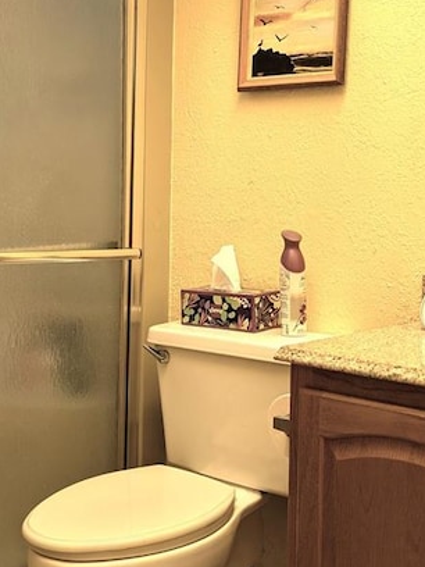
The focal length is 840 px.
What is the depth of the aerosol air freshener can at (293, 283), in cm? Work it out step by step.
Edges: (293, 231), (293, 335)
Real span ≈ 25.0 cm
Span in pixels = 335 - 231 = 104 px
Depth = focal length · real span / span in pixels = 840 · 25.0 / 104 = 201.9 cm
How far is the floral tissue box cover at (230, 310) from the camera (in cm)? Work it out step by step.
Edges: (180, 309), (280, 312)
Real span ≈ 24.8 cm
Span in pixels = √((280 - 180)² + (312 - 309)²) = 100 px
Depth = focal length · real span / span in pixels = 840 · 24.8 / 100 = 208.3 cm
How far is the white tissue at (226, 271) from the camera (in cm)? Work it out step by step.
Edges: (227, 244), (228, 292)
Real span ≈ 12.2 cm
Span in pixels = √((228 - 227)² + (292 - 244)²) = 48 px
Depth = focal length · real span / span in pixels = 840 · 12.2 / 48 = 213.5 cm
